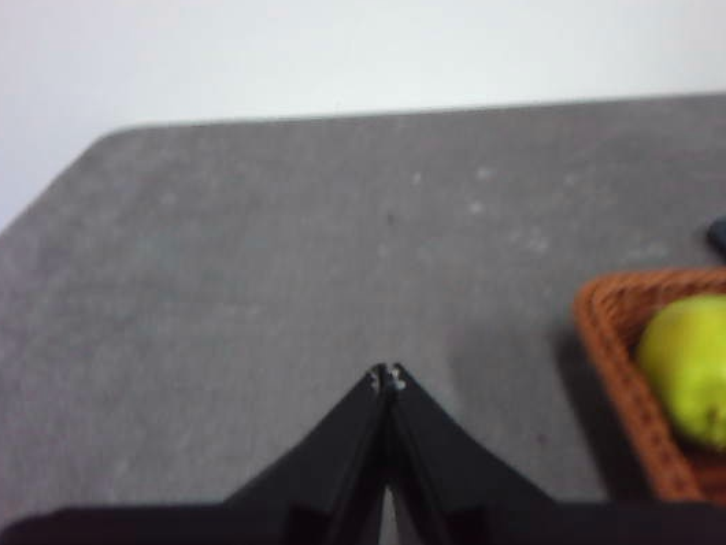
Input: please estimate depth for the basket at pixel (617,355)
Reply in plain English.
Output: I'd say 10.9 in.
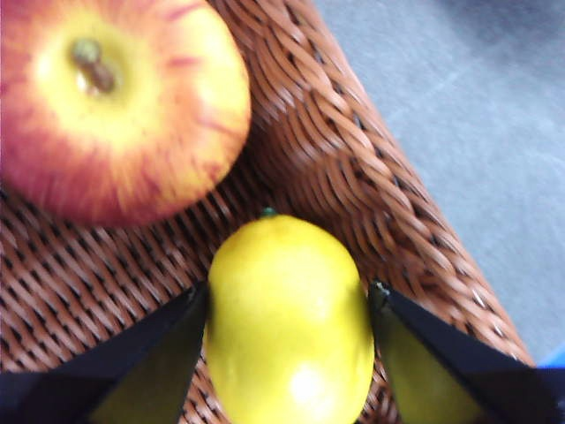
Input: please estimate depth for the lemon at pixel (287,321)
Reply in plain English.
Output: I'd say 4.3 in.
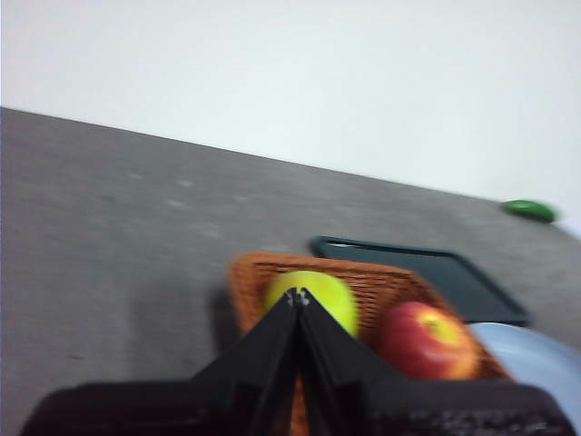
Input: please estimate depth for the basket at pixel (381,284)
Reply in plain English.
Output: I'd say 15.4 in.
